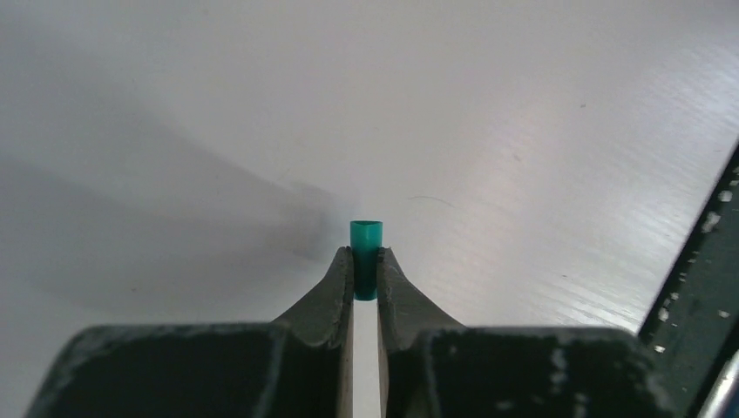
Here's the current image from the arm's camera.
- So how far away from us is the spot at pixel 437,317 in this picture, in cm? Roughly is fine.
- Approximately 8 cm
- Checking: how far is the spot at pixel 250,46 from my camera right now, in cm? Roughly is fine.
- Approximately 16 cm
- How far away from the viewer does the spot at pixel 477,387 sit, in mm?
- Approximately 31 mm
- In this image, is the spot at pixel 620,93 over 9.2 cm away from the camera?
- Yes
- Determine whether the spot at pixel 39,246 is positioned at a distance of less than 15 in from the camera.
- Yes
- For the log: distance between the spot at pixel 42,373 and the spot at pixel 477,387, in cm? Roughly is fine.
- Approximately 21 cm
